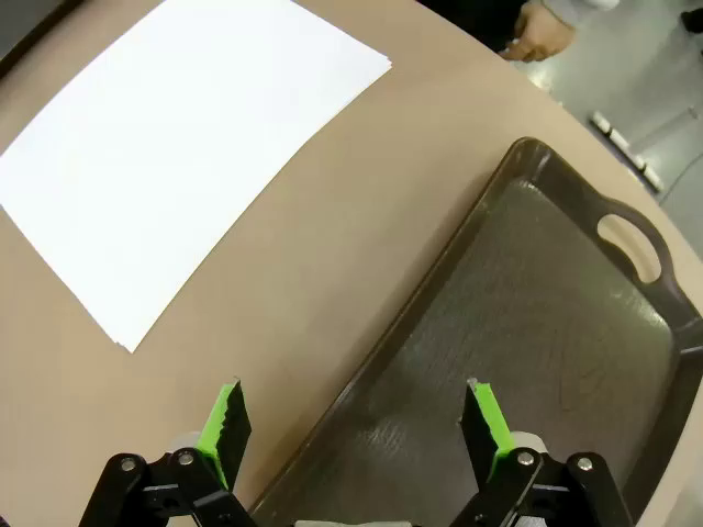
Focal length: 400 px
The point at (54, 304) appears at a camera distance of 8.8 in.
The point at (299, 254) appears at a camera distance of 10.1 in.
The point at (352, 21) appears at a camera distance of 11.7 in.
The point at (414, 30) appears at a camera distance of 12.0 in.
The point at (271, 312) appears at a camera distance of 9.7 in.
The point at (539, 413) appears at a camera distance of 10.1 in.
